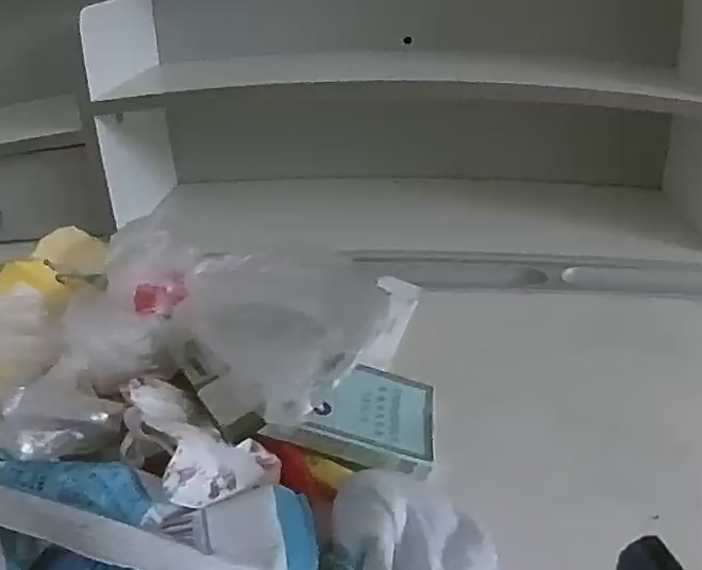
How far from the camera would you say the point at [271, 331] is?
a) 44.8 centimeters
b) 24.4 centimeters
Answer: b
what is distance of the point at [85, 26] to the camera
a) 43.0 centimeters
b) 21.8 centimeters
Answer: a
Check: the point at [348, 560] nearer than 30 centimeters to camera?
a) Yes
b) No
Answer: a
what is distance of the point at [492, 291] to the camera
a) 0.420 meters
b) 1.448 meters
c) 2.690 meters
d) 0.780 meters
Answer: a
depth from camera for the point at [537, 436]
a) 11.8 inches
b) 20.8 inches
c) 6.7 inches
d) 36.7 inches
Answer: a
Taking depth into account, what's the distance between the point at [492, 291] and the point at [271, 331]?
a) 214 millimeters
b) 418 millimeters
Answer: a
